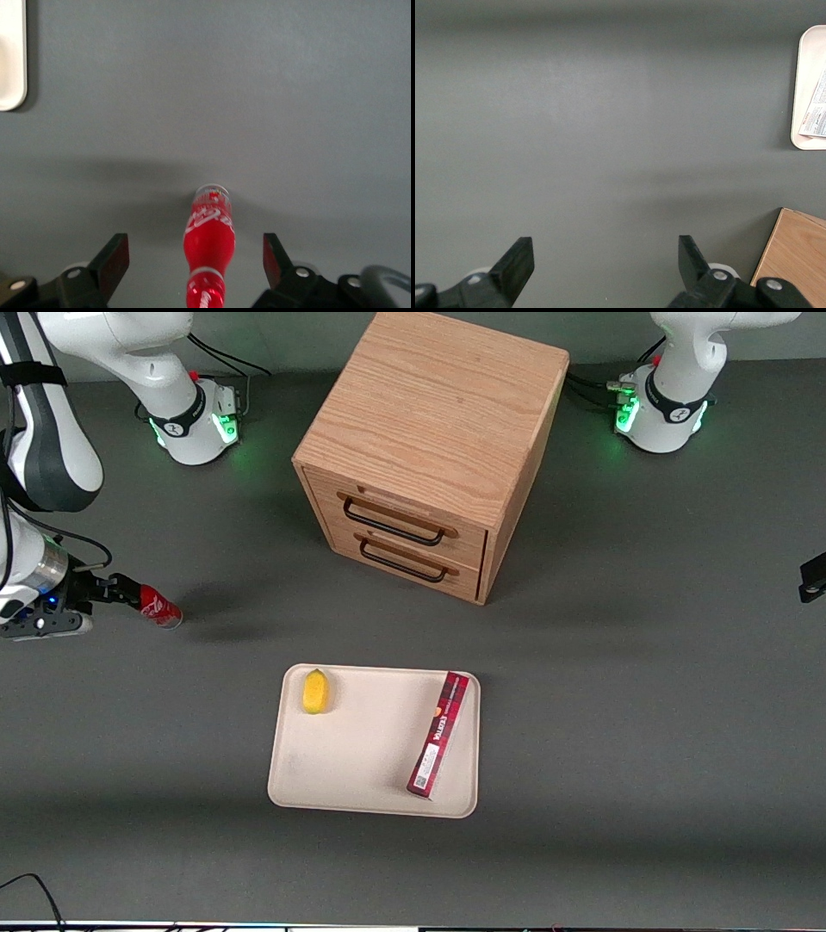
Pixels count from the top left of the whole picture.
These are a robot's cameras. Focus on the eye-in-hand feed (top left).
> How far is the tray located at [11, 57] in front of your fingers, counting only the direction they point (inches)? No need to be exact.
7 inches
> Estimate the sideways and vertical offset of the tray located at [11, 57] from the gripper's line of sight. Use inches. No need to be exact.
9 inches left, 6 inches up
